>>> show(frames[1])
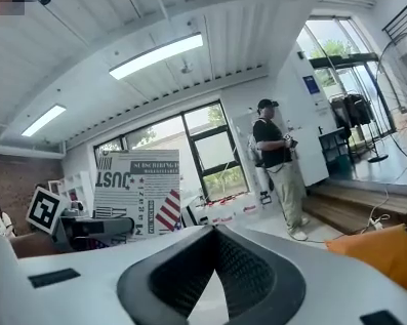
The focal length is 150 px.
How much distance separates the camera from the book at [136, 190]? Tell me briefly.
Close to 1.0 feet.
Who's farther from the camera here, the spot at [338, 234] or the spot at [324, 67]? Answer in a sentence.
The spot at [324, 67] is the more distant one.
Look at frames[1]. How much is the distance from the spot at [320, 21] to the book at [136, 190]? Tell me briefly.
~21.5 feet
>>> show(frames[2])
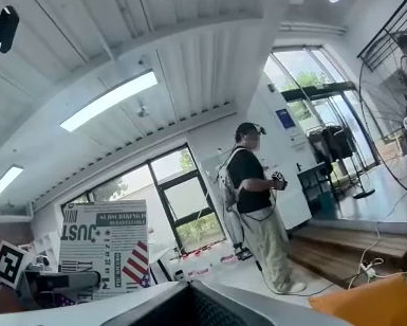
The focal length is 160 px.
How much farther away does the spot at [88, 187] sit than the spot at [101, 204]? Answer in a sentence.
The gap is 9.8 feet.
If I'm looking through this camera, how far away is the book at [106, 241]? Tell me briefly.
Around 0.7 feet.
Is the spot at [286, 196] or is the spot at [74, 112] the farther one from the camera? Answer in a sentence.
The more distant is the spot at [286, 196].
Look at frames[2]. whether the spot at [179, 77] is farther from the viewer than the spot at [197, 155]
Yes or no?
no
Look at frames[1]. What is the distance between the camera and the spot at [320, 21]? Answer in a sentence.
The depth is 9.8 feet.
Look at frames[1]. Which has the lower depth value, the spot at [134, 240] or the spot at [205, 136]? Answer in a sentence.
That's the spot at [134, 240].
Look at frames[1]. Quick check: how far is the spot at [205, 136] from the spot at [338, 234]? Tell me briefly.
Approximately 9.8 feet.
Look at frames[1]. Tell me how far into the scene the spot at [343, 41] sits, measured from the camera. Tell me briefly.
Roughly 9.5 feet.
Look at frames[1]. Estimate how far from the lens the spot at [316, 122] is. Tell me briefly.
9.2 feet or so.
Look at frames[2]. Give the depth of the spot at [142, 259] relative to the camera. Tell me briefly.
Somewhere near 0.8 feet.
